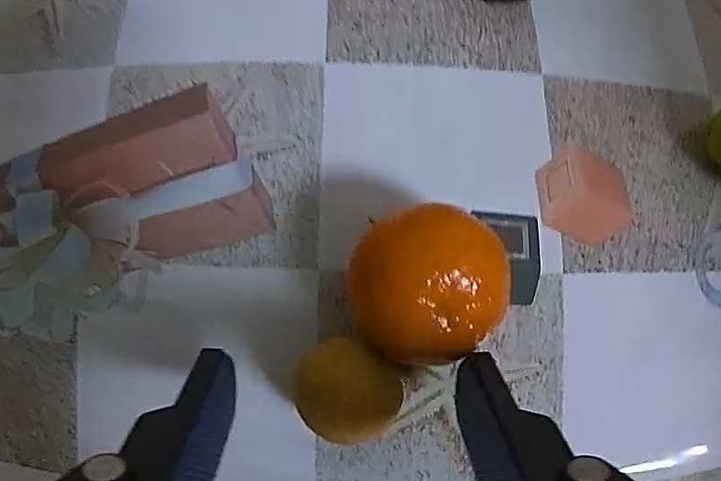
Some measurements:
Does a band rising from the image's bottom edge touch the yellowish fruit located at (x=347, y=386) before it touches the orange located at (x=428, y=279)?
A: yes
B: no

A

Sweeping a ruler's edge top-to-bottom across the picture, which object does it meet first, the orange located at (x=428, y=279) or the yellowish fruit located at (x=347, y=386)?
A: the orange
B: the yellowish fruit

A

